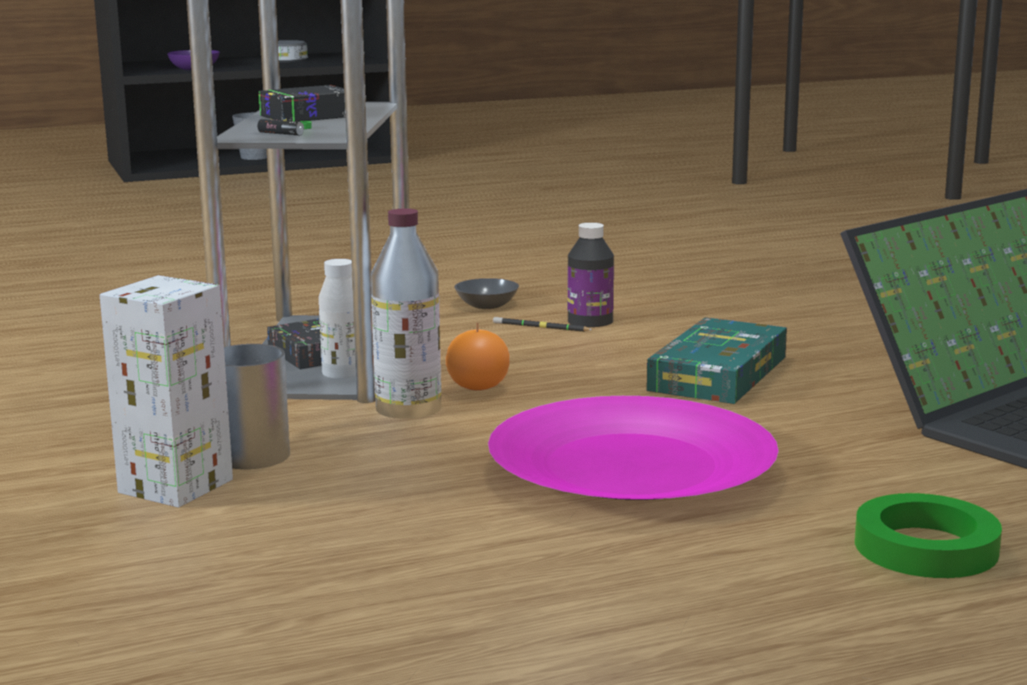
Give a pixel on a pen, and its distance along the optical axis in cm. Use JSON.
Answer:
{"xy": [541, 324], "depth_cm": 180.8}

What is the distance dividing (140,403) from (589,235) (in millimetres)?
687

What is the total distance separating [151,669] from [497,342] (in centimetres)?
63.5

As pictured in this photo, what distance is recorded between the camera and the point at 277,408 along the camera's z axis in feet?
4.50

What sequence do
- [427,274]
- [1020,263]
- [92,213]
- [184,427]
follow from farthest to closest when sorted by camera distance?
[92,213] > [1020,263] > [427,274] > [184,427]

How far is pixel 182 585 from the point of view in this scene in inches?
44.96

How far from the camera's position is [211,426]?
4.295 ft

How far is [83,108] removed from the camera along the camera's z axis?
3.45m

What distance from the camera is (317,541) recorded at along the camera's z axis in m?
1.22

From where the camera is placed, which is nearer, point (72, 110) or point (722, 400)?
point (722, 400)

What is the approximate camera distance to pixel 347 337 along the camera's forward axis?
62.88 inches

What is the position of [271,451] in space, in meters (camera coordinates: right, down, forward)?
(-0.225, 0.101, 1.375)

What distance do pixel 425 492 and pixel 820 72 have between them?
3102 millimetres

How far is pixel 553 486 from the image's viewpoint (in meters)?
1.27

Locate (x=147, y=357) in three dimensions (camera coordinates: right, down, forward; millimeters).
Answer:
(-312, 13, 1257)

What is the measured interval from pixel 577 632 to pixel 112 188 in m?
1.87

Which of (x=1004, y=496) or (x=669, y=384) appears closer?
(x=1004, y=496)

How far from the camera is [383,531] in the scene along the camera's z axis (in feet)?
4.05

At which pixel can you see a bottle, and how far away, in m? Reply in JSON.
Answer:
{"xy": [337, 320], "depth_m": 1.589}
